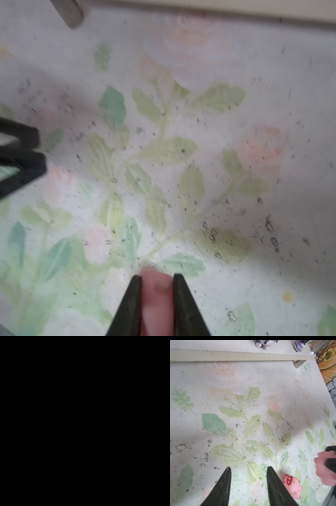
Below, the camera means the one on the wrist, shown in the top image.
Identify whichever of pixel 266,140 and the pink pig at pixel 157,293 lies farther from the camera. Pixel 266,140.
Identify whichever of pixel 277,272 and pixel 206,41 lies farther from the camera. Pixel 206,41.
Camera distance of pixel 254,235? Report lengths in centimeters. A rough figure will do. 18 centimetres.
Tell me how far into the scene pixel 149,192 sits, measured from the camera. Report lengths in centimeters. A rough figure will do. 20 centimetres.
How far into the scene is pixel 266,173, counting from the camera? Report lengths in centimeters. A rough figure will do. 19 centimetres.
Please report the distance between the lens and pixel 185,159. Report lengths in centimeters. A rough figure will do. 20 centimetres.
